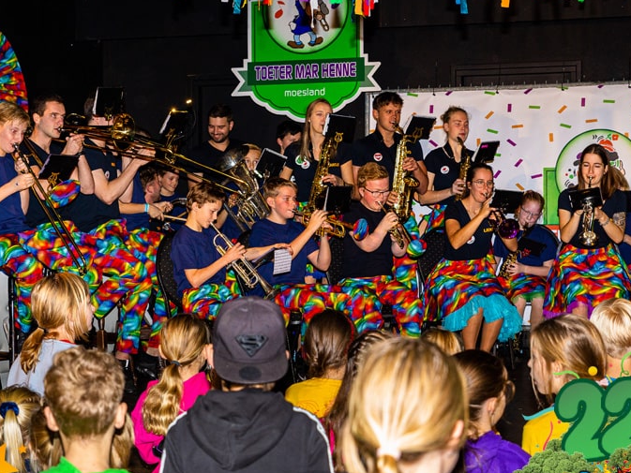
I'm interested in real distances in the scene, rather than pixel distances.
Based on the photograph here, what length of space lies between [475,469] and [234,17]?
21.6 ft

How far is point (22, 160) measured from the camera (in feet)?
16.4

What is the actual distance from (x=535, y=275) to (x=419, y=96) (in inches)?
71.2

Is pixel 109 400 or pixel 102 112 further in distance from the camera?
pixel 102 112

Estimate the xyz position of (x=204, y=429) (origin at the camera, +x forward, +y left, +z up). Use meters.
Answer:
(2.11, 0.24, -0.41)

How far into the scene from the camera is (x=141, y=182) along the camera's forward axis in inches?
259

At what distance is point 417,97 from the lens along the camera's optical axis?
24.5 ft

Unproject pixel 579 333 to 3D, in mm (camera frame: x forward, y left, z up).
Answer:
(2656, -720, -266)

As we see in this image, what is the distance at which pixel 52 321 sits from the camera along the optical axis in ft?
11.0

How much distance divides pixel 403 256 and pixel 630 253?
5.52 ft

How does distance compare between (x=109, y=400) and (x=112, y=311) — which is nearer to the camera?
(x=109, y=400)

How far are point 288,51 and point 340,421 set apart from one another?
602 centimetres

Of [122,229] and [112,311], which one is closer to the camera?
[122,229]

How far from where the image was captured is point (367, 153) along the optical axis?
21.3 feet

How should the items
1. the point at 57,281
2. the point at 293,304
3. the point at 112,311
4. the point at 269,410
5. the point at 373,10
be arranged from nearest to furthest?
the point at 269,410
the point at 57,281
the point at 293,304
the point at 112,311
the point at 373,10

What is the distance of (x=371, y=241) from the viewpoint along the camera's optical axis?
5487 mm

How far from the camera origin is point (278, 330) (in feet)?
7.23

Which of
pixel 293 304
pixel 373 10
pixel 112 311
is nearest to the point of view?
pixel 293 304

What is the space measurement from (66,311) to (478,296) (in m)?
2.98

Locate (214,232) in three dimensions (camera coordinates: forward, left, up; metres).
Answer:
(5.32, 0.55, 0.02)

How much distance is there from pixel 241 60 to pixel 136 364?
358 centimetres

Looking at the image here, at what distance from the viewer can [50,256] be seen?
5.14 metres

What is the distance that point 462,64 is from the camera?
26.4 feet
